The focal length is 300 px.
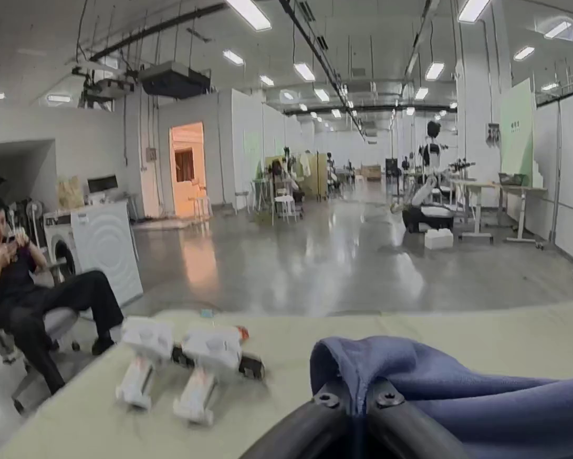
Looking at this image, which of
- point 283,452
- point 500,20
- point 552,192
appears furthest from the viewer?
point 500,20

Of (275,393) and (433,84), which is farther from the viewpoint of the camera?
(433,84)

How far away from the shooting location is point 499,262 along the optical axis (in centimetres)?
235.9

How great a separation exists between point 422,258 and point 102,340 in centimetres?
279.1

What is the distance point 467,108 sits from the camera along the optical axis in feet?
14.851

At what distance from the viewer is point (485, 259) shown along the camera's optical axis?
2473 millimetres

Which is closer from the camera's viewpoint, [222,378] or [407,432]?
[407,432]

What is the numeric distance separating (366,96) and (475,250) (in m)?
5.391

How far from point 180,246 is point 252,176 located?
3.179m

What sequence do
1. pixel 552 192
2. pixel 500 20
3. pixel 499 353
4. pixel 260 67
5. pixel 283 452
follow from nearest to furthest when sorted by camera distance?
pixel 283 452 < pixel 499 353 < pixel 552 192 < pixel 500 20 < pixel 260 67

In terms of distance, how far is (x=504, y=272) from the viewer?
210.4 centimetres

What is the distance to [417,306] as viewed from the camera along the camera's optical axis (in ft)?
6.041

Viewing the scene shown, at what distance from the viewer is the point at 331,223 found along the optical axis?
4735mm

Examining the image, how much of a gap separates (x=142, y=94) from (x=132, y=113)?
0.487m

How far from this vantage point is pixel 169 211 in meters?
7.069

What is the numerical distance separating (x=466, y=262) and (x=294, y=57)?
6.111m

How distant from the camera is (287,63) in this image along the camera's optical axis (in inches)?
267.41

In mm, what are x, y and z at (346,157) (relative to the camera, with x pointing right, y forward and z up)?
(1379, 6894, 1735)

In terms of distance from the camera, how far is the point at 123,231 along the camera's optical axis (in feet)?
7.404

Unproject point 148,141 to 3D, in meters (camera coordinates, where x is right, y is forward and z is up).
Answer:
(-3.415, 6.688, 2.117)

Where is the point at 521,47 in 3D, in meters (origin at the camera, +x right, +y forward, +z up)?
(4.801, 4.306, 4.236)

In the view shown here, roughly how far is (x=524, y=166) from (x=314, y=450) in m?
3.953

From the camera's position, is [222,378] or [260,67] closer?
[222,378]
